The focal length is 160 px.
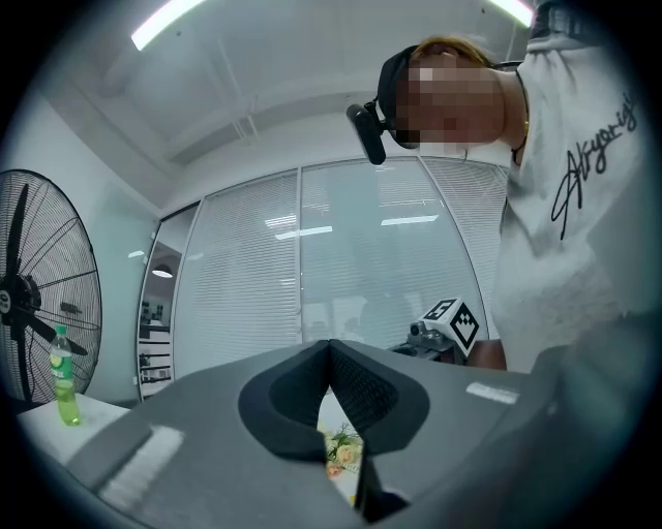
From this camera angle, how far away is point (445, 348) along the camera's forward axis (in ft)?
0.565

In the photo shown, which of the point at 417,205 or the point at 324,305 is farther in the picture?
the point at 417,205

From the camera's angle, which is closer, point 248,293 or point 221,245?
point 248,293

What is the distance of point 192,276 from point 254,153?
4.962 ft

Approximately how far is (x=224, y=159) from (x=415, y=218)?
2339 mm

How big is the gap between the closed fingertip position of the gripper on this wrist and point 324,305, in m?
0.758

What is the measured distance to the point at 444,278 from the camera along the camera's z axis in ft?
2.651

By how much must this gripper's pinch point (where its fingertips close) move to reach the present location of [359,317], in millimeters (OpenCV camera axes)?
(140, 234, 689)

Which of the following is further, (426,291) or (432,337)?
(426,291)

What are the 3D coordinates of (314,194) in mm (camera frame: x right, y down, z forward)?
(-130, -537, 1144)

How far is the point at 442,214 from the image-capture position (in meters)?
0.959

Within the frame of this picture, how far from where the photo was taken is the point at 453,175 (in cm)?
109.2

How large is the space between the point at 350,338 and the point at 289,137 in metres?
2.138

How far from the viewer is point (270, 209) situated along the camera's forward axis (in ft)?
3.815

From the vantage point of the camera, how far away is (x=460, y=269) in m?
0.812

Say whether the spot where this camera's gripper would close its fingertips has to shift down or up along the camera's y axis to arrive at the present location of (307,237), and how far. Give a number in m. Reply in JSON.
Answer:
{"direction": "up", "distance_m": 0.231}

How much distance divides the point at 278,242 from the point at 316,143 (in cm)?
121.6

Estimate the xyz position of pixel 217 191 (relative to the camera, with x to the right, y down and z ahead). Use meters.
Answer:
(-1.198, -0.763, 1.341)

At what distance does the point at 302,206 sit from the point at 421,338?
1.118 m

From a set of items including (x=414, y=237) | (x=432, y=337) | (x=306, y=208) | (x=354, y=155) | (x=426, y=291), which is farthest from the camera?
(x=354, y=155)

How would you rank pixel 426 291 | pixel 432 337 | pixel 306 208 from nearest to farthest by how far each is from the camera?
pixel 432 337 < pixel 426 291 < pixel 306 208

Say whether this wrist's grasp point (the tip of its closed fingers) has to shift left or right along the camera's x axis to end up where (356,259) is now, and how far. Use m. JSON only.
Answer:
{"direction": "right", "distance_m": 0.138}

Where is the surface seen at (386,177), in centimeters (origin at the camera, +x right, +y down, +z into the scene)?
(44.3, -70.7, 113.5)

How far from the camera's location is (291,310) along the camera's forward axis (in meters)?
0.855

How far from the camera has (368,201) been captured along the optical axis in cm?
105.8

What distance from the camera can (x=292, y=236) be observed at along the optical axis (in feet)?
3.401

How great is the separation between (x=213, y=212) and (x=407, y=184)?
1769 mm
